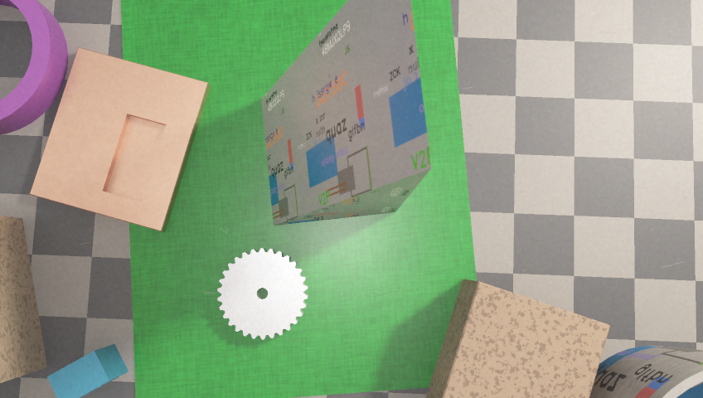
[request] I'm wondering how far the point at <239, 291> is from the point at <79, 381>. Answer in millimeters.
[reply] roughly 101 mm
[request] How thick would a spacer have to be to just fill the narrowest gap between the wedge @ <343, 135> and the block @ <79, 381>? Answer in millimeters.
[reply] roughly 122 mm
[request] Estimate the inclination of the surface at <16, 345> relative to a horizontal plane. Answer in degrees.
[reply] roughly 90°
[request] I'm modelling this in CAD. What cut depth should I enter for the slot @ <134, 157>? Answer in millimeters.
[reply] roughly 6 mm
